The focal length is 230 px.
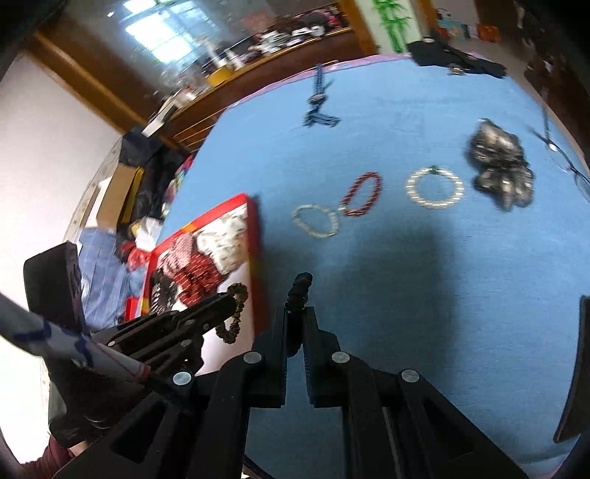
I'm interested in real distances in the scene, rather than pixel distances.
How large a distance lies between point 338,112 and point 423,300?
368 mm

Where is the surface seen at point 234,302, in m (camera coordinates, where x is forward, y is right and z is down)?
(0.187, -0.049, 0.041)

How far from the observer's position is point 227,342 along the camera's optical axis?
7.48 inches

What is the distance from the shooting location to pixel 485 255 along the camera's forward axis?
0.553 feet

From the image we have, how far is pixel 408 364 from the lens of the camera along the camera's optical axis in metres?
0.171

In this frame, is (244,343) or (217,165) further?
(217,165)

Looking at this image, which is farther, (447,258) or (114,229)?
(114,229)

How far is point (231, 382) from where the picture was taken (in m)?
0.062

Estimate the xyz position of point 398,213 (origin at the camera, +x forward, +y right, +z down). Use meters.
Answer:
(0.238, 0.124, -0.048)

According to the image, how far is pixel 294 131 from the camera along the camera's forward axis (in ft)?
1.320

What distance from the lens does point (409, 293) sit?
0.651 ft

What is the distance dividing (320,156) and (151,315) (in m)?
0.320

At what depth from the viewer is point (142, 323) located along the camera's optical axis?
0.523ft

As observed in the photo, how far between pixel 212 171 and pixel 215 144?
12.7cm

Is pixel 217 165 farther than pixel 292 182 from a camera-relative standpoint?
Yes

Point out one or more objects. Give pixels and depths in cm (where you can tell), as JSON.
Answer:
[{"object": "tray", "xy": [253, 236], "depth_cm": 30.7}, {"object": "dark phone", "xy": [579, 369]}]

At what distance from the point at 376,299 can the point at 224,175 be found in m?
0.397

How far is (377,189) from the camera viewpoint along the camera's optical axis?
26.3 centimetres
